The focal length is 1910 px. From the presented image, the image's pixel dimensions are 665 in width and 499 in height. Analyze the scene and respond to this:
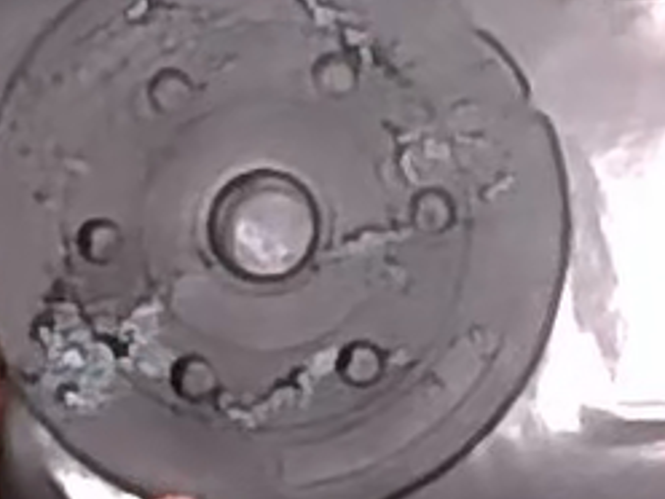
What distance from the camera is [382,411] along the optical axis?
21.84 inches

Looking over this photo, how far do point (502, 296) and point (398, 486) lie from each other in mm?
63

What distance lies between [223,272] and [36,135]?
0.069m

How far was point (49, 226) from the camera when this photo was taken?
0.559m

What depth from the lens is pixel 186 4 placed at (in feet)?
1.860

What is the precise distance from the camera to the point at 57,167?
56.1 cm

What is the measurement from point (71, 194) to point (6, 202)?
19 millimetres

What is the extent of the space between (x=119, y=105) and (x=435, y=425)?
0.433ft

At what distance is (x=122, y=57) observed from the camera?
0.566 m

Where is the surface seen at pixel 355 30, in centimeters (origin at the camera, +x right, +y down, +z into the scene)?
(0.7, -6.4, 56.4)

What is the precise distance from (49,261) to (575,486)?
17.1cm

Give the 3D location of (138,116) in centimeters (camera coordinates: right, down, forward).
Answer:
(-5.8, -3.9, 56.4)

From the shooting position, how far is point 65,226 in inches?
22.03

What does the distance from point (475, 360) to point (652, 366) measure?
341mm

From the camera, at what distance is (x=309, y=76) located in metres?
0.564

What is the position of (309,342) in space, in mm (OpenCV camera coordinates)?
(-7, 27, 559)

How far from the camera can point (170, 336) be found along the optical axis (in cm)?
55.9

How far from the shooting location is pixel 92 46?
0.566 metres
